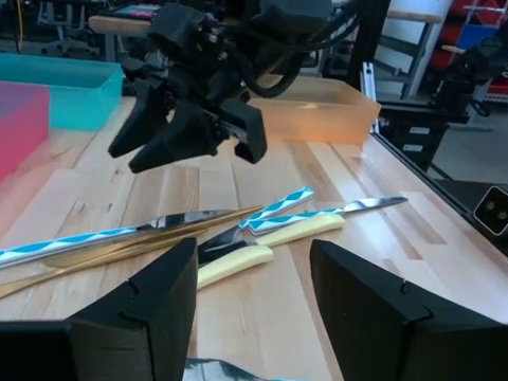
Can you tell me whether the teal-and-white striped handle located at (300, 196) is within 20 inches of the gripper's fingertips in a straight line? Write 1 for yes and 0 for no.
1

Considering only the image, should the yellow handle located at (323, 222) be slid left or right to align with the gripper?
left

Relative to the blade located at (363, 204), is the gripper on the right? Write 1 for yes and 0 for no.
0

